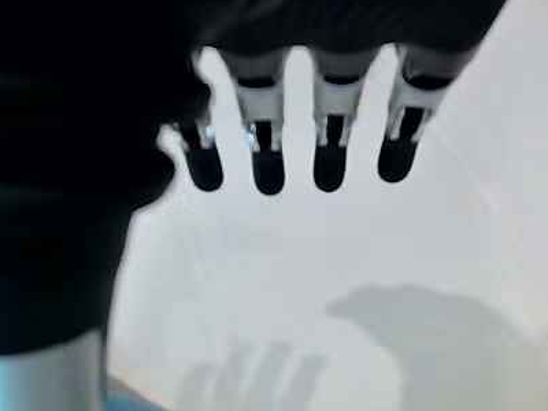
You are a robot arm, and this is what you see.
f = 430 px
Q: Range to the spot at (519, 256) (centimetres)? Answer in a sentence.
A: Relative to the camera, the spot at (519, 256) sits at a depth of 22 centimeters.
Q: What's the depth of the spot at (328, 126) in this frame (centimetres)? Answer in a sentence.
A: Along the camera's viewing axis, the spot at (328, 126) is 15 centimeters out.
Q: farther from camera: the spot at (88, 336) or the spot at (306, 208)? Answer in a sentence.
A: Between the spot at (88, 336) and the spot at (306, 208), the greater distance from the camera belongs to the spot at (306, 208).
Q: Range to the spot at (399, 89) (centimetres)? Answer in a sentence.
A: The camera is separated from the spot at (399, 89) by 13 centimeters.
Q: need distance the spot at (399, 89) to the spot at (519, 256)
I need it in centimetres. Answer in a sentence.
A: A string stretched from the spot at (399, 89) to the spot at (519, 256) would measure 15 centimeters.
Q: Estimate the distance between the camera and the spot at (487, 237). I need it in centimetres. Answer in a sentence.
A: The estimated depth of the spot at (487, 237) from the camera is 23 centimeters.
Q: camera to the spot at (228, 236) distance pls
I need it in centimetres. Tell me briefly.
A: The camera depth at the spot at (228, 236) is 26 centimeters.
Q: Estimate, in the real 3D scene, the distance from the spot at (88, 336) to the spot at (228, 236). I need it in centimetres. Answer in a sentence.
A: A straight line from the spot at (88, 336) to the spot at (228, 236) would be 20 centimeters long.
